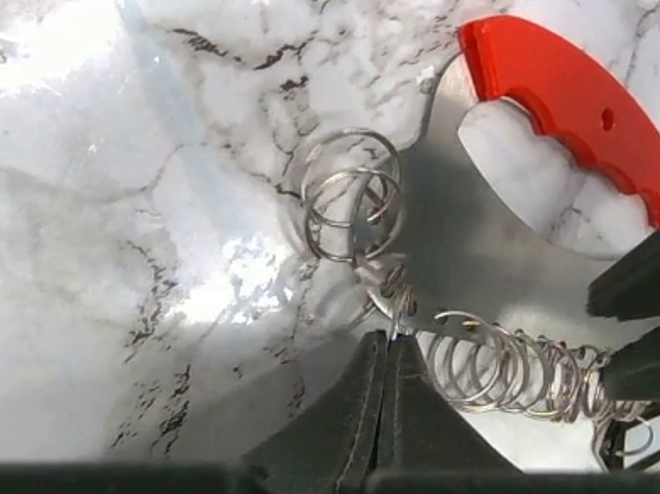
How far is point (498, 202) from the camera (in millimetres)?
178

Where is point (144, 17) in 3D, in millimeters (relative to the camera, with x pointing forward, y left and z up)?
(127, 33, 42)

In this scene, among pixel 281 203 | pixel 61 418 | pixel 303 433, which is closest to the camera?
pixel 303 433

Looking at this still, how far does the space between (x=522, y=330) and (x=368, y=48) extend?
8.9 centimetres

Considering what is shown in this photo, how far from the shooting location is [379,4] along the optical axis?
155 mm

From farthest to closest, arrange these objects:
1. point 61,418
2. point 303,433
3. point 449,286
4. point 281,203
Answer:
1. point 449,286
2. point 281,203
3. point 61,418
4. point 303,433

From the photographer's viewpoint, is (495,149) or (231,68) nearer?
(231,68)

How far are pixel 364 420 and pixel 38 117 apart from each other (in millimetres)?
74

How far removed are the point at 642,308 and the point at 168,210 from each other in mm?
103

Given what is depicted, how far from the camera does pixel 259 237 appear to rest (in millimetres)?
140

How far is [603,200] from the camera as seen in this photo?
8.07 inches

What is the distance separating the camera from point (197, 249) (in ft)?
0.437

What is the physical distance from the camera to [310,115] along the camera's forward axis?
0.146 meters

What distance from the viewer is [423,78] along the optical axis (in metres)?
0.163

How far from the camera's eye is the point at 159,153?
0.422ft

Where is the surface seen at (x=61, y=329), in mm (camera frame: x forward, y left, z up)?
(120, 46, -14)

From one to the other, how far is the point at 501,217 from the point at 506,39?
0.047m

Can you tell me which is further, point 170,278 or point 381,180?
point 381,180

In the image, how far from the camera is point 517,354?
18.3 centimetres

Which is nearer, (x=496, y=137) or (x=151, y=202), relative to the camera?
(x=151, y=202)

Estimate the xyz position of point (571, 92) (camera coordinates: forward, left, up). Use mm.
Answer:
(186, -70, 45)

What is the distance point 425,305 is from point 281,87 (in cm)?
6.3
